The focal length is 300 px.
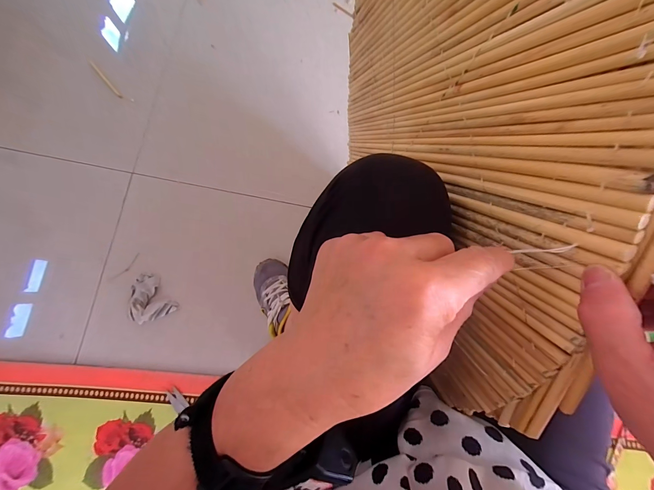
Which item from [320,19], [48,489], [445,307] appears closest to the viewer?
[445,307]

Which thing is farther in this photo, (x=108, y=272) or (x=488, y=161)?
(x=108, y=272)

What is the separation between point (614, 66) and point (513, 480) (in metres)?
0.290

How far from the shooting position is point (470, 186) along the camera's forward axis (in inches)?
9.66

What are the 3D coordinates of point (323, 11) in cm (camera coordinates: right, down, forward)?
(-1.0, -60.8, 76.9)

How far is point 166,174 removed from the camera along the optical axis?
707mm

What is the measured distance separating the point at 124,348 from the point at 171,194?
372 mm

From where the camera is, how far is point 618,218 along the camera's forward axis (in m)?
0.142

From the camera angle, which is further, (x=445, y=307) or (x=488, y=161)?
(x=488, y=161)

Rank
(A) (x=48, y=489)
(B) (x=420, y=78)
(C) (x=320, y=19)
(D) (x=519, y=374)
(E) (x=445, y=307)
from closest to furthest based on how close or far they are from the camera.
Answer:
1. (E) (x=445, y=307)
2. (D) (x=519, y=374)
3. (B) (x=420, y=78)
4. (A) (x=48, y=489)
5. (C) (x=320, y=19)

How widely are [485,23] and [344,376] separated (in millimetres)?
252

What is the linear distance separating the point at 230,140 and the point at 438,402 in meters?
0.738

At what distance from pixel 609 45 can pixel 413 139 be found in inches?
8.12

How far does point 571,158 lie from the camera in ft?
0.531

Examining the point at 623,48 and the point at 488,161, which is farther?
the point at 488,161

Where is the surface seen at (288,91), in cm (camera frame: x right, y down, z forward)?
(-9.9, -39.2, 75.3)

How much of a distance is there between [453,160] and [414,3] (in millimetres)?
174

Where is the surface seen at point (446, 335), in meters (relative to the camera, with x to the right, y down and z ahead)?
(0.059, 0.045, 0.147)

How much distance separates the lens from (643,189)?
13.1 centimetres

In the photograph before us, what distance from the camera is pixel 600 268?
14.8 cm

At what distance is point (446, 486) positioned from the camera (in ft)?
0.730

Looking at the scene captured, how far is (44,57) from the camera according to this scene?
111.6cm

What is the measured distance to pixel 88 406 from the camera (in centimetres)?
61.2
